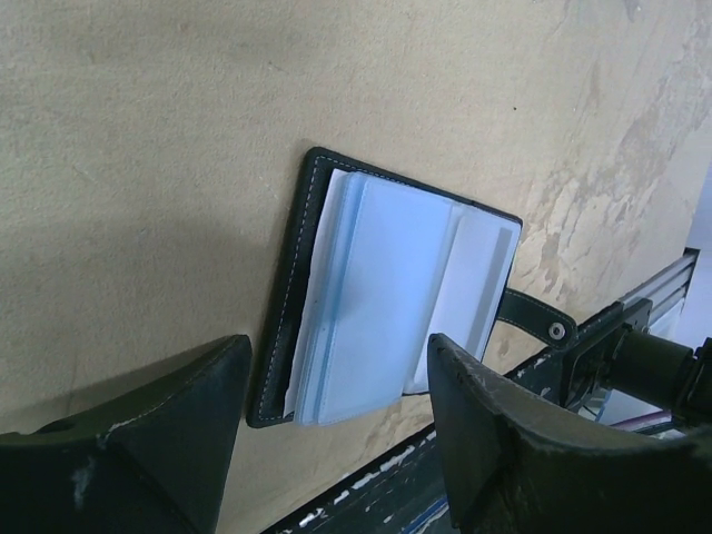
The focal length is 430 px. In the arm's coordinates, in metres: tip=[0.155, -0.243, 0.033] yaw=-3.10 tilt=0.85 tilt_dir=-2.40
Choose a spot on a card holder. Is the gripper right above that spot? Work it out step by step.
Card holder: at (280, 334)
Spot straight below the gripper: (314, 330)
Offset right in the picture: about -0.011 m
Offset up in the picture: about 0.000 m
Picture right, in the arm's axes = (cos(yaw), sin(yaw)) = (cos(-3.10), sin(-3.10)) = (-0.999, -0.042)
Picture up, in the arm's axes = (-sin(yaw), cos(yaw)) = (0.042, -0.999)
Move = offset right * picture right + offset up * picture up = -0.011 * (-0.999, -0.042) + 0.000 * (0.042, -0.999) = (0.011, 0.000) m
Goal = tip + move = (0.155, -0.243) + (0.011, 0.000) = (0.166, -0.243) m
Length of the move = sqrt(0.011^2 + 0.000^2) = 0.011 m
Lined up (within 0.02 m)? 0.011 < 0.02, so yes
